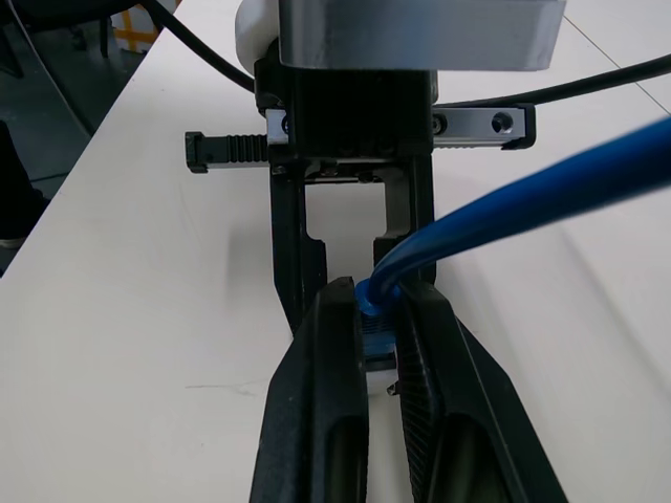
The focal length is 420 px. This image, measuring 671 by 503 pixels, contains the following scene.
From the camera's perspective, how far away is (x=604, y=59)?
356 millimetres

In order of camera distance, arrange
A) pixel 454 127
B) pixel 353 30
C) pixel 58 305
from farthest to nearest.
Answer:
pixel 58 305 → pixel 454 127 → pixel 353 30

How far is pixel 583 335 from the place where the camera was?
16.5 cm

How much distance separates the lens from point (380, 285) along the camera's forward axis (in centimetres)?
7.8

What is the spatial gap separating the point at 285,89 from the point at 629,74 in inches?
5.02

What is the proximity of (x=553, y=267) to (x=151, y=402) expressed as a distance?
0.575ft

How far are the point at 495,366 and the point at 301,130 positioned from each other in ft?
0.238

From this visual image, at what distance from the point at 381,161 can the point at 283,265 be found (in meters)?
0.040

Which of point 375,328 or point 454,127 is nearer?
point 375,328

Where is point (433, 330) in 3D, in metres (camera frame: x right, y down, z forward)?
(0.018, 0.013, 0.071)

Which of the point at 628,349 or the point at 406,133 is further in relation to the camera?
the point at 628,349

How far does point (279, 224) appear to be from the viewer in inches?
4.67

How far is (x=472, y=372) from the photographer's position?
6.5 centimetres

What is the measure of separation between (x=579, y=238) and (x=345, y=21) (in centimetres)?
18.6

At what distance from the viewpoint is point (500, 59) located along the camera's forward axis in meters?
0.066

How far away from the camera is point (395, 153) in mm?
110

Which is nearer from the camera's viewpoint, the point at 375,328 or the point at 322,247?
the point at 375,328

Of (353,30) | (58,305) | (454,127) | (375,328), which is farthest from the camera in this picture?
(58,305)

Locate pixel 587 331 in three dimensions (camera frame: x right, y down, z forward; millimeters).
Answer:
(105, 33, 167)

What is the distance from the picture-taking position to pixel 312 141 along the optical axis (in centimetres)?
10.7

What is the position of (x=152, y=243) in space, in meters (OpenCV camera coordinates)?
(-0.077, -0.004, 0.178)

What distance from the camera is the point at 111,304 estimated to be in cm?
15.8

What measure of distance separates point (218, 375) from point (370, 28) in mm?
120
